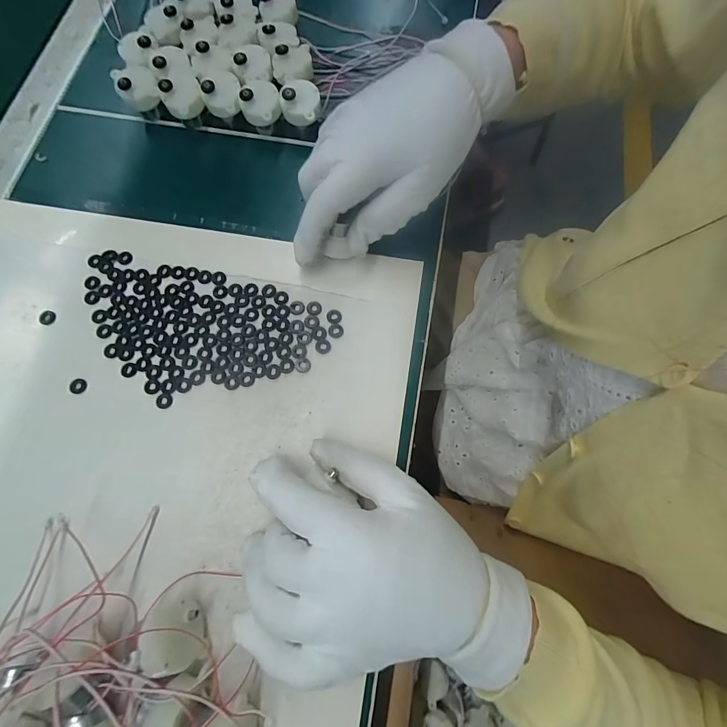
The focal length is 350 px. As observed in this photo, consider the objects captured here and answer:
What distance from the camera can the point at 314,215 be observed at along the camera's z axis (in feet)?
0.741

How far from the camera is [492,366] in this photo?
35.6cm

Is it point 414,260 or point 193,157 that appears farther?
point 193,157

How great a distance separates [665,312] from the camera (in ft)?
0.587

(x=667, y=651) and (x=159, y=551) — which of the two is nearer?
(x=159, y=551)

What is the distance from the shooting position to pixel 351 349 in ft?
0.809

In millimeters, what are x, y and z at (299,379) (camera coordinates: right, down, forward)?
(-44, 11, 239)

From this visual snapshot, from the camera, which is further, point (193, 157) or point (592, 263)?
point (193, 157)

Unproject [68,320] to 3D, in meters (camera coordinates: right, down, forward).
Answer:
(-0.213, -0.031, 0.252)

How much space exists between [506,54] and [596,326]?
0.171m

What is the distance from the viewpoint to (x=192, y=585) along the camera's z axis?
0.207 meters

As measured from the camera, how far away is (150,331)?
250 mm

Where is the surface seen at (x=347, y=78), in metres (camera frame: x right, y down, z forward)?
(-0.015, -0.253, 0.309)

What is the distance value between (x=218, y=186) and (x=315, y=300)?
0.137 m

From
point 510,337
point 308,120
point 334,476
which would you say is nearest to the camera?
point 334,476

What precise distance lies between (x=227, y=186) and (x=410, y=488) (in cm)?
27.5

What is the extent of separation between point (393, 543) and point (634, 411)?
150mm

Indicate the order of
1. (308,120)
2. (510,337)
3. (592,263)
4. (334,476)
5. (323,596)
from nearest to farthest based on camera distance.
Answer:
(323,596)
(334,476)
(592,263)
(308,120)
(510,337)

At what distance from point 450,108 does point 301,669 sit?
1.028 ft

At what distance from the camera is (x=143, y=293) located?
10.12 inches

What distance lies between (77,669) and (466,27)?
0.400m

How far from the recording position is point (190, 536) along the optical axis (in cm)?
21.5

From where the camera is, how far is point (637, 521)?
0.191 m
